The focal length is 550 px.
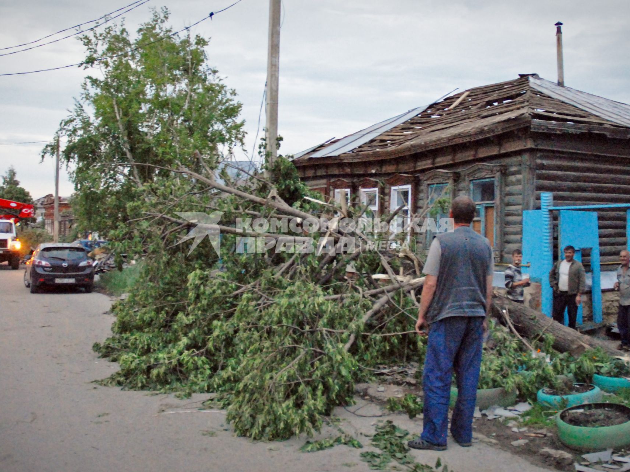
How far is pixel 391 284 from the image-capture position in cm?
683

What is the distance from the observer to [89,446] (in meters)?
4.33

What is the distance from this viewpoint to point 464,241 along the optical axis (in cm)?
431

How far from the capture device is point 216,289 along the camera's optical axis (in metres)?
6.53

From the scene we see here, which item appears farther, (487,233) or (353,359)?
(487,233)

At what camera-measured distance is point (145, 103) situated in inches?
916

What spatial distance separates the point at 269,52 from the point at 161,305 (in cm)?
566

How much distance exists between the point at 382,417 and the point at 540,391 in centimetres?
153

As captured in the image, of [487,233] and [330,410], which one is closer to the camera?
[330,410]

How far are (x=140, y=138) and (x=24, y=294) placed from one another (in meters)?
9.91

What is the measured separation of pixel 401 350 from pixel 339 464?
2.76 metres

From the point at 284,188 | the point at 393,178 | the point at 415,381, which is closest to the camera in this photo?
the point at 415,381

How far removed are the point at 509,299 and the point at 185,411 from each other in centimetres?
415

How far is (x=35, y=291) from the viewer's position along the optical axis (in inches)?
636

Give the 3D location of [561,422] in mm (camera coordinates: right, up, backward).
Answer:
(1916, -1453, -4314)

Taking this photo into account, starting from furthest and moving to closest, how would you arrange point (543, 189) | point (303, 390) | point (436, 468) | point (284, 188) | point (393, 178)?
point (393, 178), point (543, 189), point (284, 188), point (303, 390), point (436, 468)

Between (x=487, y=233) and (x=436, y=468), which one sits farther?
(x=487, y=233)

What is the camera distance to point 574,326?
944 centimetres

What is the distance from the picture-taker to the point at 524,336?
6794 millimetres

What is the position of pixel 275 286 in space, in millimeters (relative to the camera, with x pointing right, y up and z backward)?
(-486, -619, -6748)

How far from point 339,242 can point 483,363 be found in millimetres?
2413

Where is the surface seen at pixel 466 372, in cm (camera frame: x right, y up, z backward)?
(118, -107, -433)

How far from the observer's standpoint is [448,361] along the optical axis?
4.24 metres
